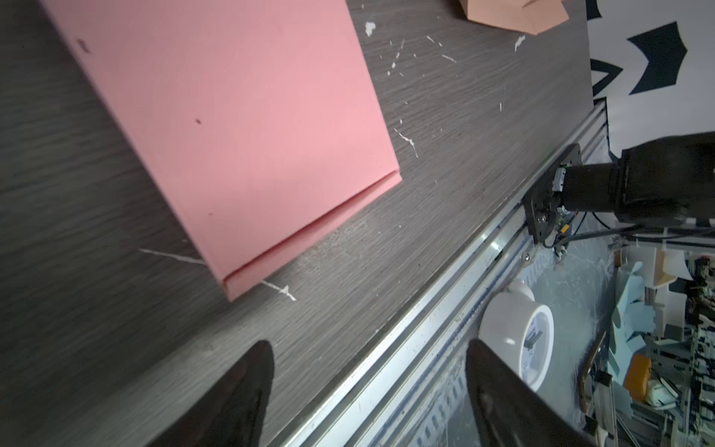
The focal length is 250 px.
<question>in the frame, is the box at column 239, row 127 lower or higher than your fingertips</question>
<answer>Higher</answer>
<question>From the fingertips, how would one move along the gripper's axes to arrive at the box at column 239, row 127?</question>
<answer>Left: 47mm / up: 72mm / forward: 38mm</answer>
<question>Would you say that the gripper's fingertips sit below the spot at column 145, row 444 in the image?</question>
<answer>No</answer>
